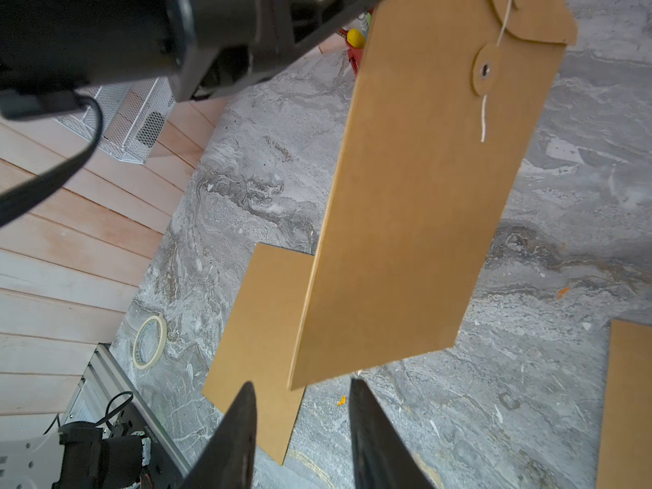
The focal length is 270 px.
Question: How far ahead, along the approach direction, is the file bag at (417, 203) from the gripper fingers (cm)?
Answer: 6.4

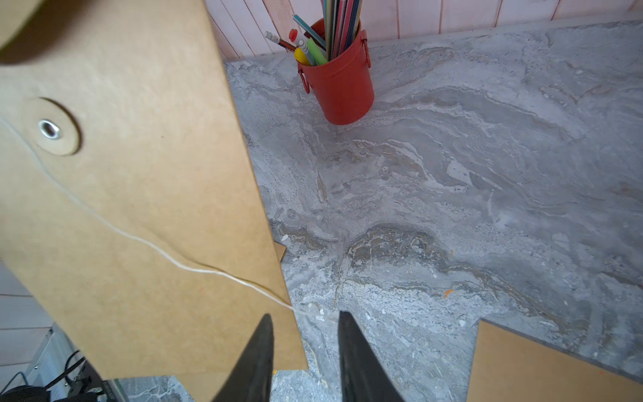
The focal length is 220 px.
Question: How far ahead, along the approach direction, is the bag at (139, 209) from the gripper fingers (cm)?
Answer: 3.8

